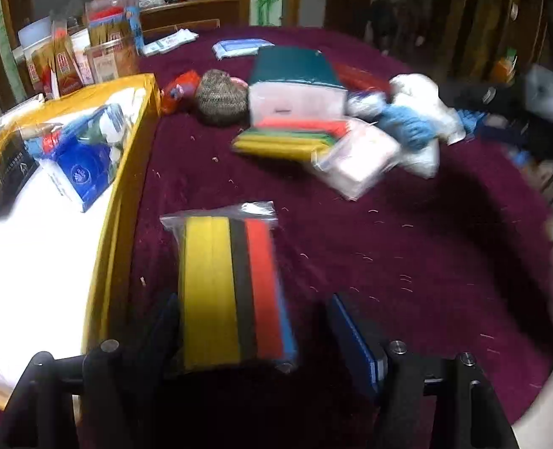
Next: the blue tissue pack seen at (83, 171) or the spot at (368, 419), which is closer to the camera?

the spot at (368, 419)

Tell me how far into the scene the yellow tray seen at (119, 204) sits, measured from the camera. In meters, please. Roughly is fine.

0.12 m

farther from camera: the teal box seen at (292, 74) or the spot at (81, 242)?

the teal box seen at (292, 74)

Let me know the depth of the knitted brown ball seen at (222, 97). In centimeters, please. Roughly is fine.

21 cm

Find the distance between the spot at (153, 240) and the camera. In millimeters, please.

151 mm

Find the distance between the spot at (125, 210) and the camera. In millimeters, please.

133 mm

